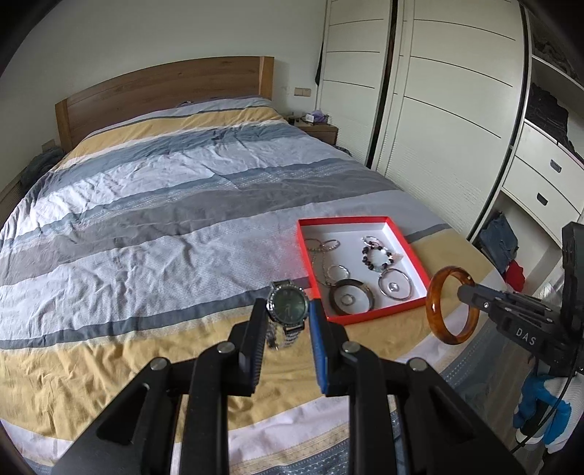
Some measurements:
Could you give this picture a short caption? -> Robot arms at work in a bedroom with a striped bedspread.
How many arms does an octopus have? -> Eight arms
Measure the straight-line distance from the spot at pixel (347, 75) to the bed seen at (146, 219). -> about 1791 mm
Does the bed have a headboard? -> Yes, there is a headboard at the far end of the bed.
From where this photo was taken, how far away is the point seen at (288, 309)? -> about 109 mm
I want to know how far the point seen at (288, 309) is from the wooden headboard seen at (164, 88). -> about 1846 mm
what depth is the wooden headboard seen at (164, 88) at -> about 1164 mm
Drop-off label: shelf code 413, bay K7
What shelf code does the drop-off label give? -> Shelf code 413
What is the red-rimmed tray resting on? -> The red-rimmed tray is resting on the bed.
